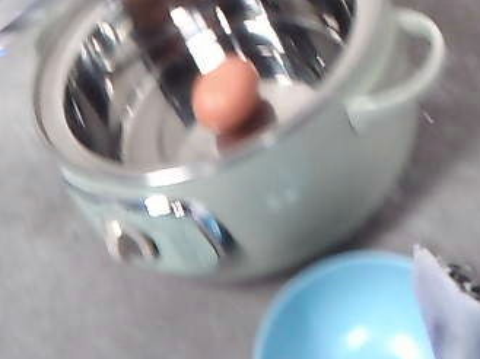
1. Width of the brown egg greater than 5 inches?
Nope
